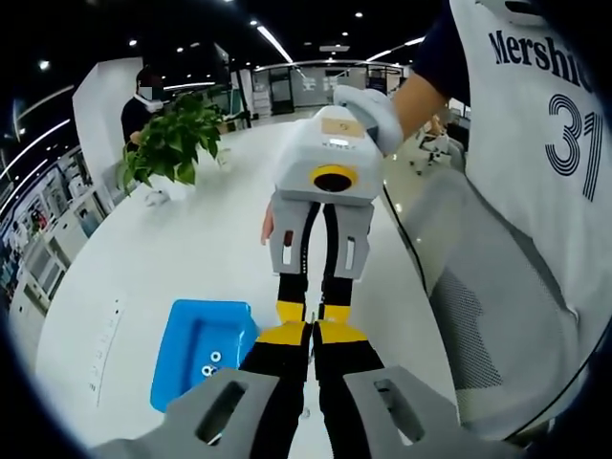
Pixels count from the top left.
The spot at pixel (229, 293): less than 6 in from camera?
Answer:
No.
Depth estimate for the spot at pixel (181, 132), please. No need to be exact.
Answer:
16 in.
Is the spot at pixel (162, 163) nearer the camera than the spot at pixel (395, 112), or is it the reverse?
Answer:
The spot at pixel (395, 112).
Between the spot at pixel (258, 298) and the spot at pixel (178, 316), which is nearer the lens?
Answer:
The spot at pixel (178, 316).
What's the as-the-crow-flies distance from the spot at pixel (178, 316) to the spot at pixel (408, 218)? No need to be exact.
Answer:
18 in.
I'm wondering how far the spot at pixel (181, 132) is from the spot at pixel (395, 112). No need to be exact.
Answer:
21 in.
